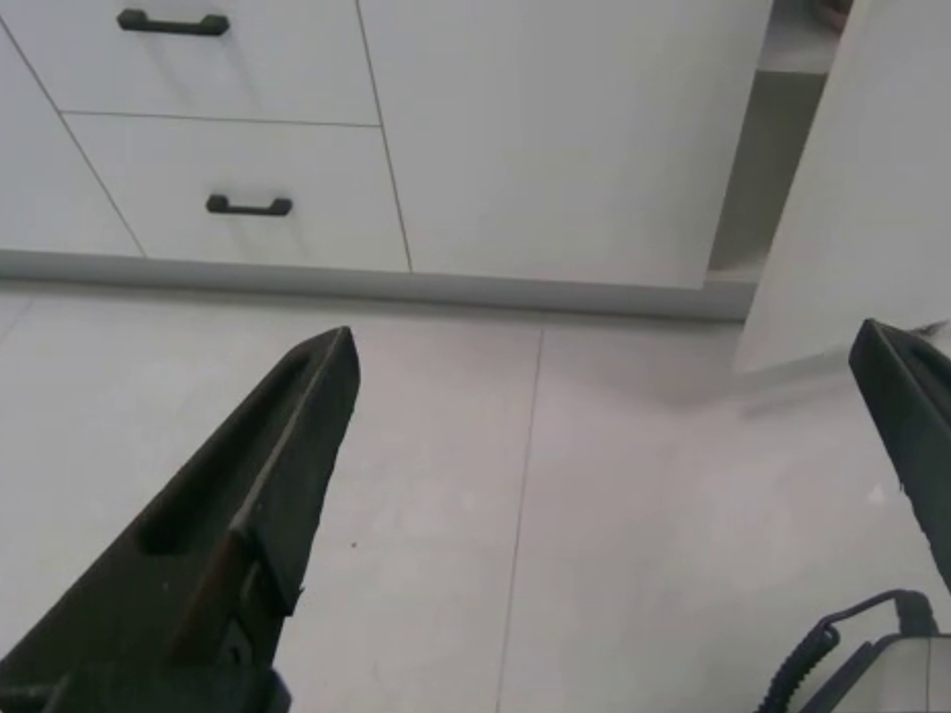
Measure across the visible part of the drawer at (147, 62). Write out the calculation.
Actual size ≈ 33.0 cm
Endpoints: (29, 62), (365, 62)
Apparent size = 365 - 29 = 336 px
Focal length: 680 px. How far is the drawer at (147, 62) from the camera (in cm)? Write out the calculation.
Distance = focal length * actual size / apparent size = 680 * 33.0 / 336 = 66.8 cm
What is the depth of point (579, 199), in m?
0.716
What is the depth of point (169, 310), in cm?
88.1
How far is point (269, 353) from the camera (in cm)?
84.5
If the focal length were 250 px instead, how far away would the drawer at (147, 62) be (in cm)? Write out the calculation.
Distance = focal length * actual size / apparent size = 250 * 33.0 / 336 = 24.6 cm
